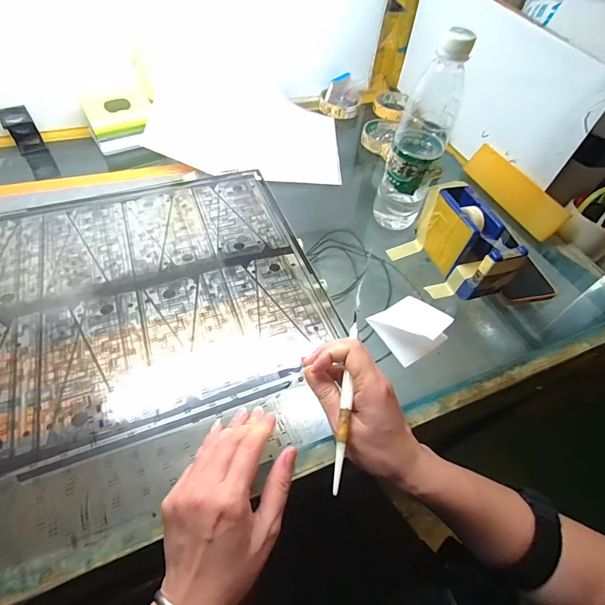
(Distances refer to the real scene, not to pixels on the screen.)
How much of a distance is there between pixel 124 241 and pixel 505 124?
1.958 ft

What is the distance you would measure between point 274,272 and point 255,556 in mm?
288

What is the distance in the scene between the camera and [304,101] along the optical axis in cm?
73.4

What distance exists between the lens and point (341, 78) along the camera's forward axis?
0.680m

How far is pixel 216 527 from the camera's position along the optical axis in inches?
9.32

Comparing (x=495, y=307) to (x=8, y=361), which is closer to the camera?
(x=8, y=361)

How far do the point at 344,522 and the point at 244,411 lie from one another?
23.7 centimetres

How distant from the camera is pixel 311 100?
0.733 meters

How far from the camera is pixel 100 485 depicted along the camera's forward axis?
0.284m

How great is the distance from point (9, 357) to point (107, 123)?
39.1cm

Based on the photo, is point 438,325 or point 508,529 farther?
point 438,325

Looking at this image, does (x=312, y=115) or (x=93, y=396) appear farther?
(x=312, y=115)

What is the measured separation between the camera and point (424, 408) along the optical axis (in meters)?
0.350

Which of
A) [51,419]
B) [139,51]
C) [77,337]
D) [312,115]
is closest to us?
[51,419]

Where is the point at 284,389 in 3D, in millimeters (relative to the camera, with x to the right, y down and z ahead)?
(-17, 85, 345)

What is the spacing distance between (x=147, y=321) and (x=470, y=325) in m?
0.537

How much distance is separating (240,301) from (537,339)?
535mm

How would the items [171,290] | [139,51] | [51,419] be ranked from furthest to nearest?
1. [139,51]
2. [171,290]
3. [51,419]

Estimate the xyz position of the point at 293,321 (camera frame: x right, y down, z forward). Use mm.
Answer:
(-10, 21, 393)

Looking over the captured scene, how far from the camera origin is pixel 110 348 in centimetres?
35.8

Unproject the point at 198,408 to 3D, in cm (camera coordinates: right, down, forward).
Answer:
(-9.7, 10.0, 32.9)

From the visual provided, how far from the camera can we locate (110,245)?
445mm

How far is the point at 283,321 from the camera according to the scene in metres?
0.392
